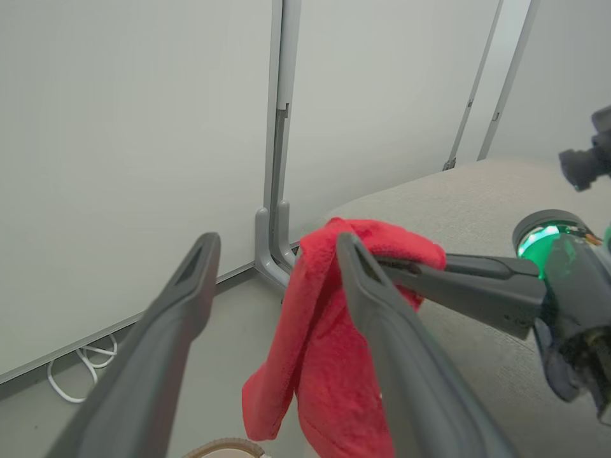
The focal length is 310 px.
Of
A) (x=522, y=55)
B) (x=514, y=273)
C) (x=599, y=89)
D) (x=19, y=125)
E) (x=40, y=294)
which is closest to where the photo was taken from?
(x=514, y=273)

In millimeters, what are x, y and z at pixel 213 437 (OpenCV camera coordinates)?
(-163, 372, 545)

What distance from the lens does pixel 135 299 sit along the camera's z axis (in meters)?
0.648

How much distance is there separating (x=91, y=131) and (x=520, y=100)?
4.932ft

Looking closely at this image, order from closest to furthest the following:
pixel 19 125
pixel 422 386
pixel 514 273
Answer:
1. pixel 422 386
2. pixel 514 273
3. pixel 19 125

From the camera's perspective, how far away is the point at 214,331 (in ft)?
2.455

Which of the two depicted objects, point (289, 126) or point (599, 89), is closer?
point (289, 126)

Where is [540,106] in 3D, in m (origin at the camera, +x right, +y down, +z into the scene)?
(0.922, -0.481, 1.217)

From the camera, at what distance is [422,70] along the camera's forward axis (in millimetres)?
1047

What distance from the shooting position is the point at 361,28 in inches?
30.41

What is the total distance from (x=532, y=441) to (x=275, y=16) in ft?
2.554

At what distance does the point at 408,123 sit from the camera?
1.132 metres

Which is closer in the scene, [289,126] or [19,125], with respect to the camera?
[19,125]

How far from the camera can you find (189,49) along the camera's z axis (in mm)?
516

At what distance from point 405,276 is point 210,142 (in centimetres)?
56.0

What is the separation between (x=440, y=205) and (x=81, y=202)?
25.51 inches

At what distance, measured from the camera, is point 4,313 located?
18.68 inches

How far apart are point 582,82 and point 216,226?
1352 mm

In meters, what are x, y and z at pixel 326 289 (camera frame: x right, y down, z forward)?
(0.011, 0.031, 0.163)

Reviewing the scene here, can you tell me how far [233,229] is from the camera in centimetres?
76.8

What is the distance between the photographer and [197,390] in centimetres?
61.9

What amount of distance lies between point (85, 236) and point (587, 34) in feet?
5.247

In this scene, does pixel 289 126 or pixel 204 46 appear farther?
pixel 289 126
